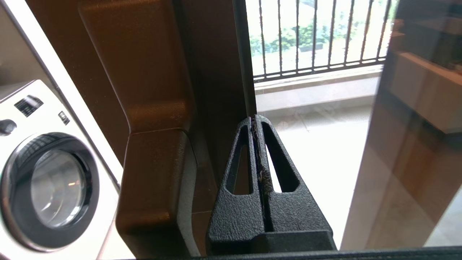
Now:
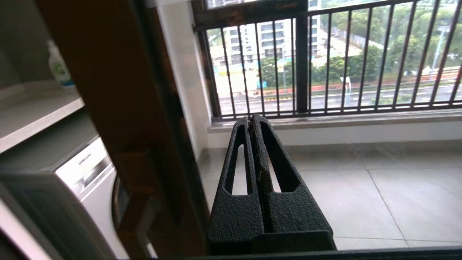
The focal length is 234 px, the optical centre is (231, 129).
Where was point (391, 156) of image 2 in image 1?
[329, 115]
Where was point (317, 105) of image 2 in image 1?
[257, 71]
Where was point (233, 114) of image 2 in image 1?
hidden
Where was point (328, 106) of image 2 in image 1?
[267, 71]
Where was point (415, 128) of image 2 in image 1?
[348, 86]
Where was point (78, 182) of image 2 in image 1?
out of view
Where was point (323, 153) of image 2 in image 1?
hidden
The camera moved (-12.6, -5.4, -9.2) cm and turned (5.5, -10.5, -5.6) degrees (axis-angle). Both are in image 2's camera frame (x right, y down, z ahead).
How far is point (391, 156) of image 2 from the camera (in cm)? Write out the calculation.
In image 1: (329, 115)
Lens distortion: small
Corrected for the turn = (329, 115) rotated by (-5.5, 10.5, 5.6) degrees = (384, 150)
Shift in x = 384 - 391 = -7 px, too small to triangulate
Depth by eye ≈ 175.8 cm
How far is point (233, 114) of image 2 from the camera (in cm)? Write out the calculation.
In image 1: hidden, so can't triangulate
Depth by eye ≈ 210.1 cm
